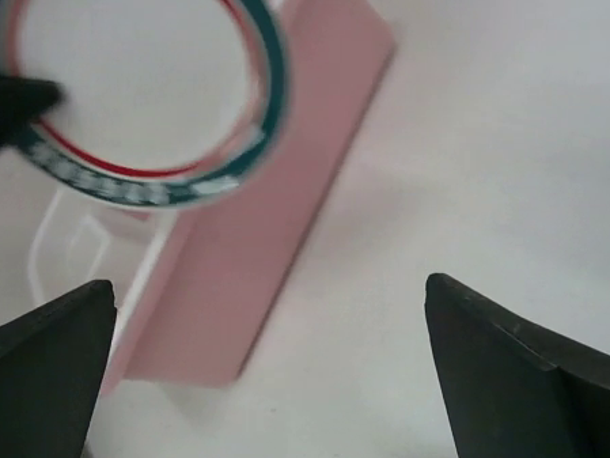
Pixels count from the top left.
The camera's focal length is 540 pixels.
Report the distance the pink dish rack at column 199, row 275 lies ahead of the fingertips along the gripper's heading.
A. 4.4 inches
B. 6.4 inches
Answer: B
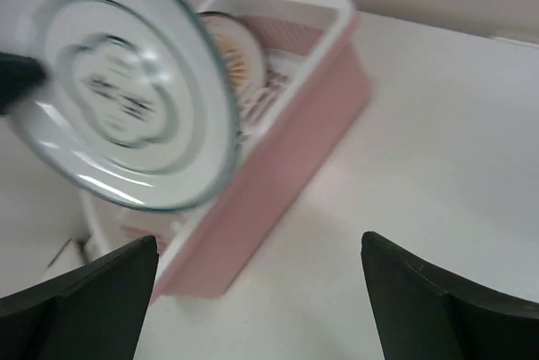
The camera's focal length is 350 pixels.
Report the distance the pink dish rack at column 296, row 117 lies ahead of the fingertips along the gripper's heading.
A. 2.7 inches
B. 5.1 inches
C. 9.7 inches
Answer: C
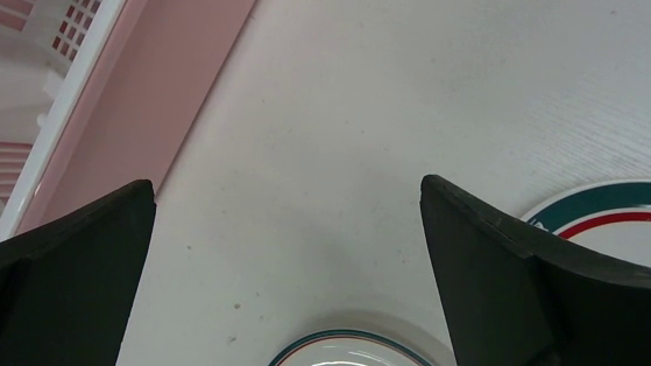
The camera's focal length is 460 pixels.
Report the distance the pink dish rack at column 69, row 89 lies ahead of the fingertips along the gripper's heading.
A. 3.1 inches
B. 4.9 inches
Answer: B
